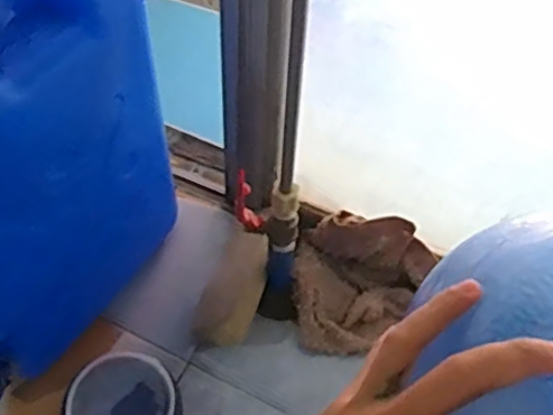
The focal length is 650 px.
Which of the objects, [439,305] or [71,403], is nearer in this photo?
[439,305]

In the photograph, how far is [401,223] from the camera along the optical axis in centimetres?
72.3

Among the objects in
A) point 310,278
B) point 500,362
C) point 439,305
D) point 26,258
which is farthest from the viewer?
point 310,278

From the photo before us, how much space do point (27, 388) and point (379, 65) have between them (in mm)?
499

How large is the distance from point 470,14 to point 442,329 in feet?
1.15

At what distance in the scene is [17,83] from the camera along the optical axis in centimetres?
47.9

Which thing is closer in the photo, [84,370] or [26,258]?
[26,258]

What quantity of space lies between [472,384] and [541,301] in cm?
6.3

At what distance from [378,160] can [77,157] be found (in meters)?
0.32

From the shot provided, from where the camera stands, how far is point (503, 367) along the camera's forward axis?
1.013ft

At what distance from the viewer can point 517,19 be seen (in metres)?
0.58

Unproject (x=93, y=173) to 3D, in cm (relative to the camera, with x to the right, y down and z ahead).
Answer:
(-16.6, -3.1, 57.4)

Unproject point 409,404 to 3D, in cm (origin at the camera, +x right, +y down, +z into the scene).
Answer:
(6.1, 9.1, 31.3)

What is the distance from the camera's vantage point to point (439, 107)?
0.65m

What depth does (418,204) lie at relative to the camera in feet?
2.33

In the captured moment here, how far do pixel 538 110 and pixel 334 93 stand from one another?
18.7cm

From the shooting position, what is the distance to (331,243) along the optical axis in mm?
754

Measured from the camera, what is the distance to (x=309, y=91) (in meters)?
0.65

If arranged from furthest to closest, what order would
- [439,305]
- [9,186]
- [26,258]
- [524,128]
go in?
[524,128], [26,258], [9,186], [439,305]

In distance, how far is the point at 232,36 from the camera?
2.081ft

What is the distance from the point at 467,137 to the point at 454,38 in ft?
0.34

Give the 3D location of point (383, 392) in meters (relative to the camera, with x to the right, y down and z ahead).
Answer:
(0.052, 0.091, 0.334)

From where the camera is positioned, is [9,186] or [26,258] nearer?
[9,186]
